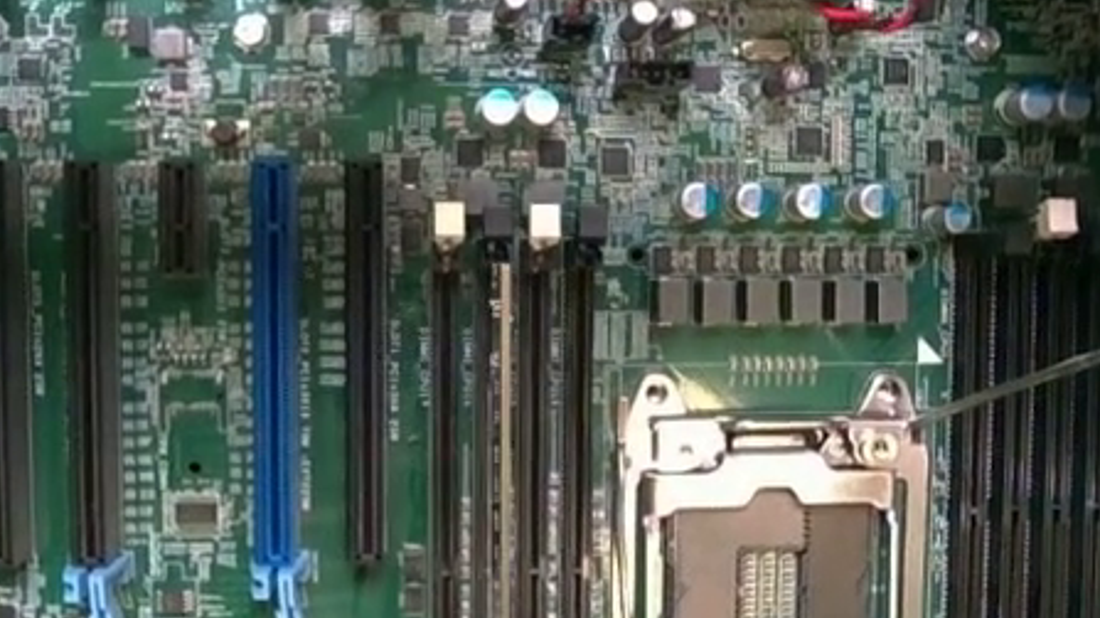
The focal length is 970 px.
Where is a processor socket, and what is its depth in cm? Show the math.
Pixel: (776, 535)
Edges: (636, 582), (926, 582)
Size in the image = 926 - 636 = 290 px
Physical size ≈ 7.2 cm
Depth = focal length · physical size / size in the image = 970 · 7.2 / 290 = 24.1 cm
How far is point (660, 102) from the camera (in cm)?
22.5
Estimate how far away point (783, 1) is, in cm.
22.5
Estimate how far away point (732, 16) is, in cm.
22.5
